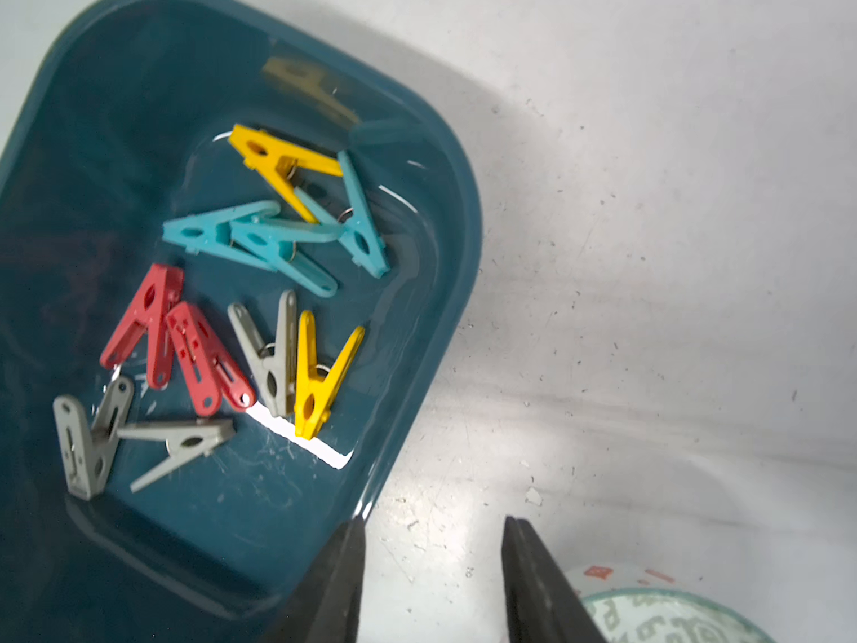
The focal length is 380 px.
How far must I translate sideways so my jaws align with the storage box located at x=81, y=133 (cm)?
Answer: Left by 13.7 centimeters
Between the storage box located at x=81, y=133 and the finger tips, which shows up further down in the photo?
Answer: The finger tips
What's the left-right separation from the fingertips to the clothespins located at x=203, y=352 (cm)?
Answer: Left by 11.2 centimeters
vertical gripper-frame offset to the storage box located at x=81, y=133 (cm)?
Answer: Up by 8.4 centimeters
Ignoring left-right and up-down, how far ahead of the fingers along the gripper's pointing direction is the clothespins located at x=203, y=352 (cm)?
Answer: Approx. 9.2 centimeters
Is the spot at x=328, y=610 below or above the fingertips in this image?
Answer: Below
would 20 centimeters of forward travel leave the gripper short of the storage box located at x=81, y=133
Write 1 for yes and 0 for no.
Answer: 0
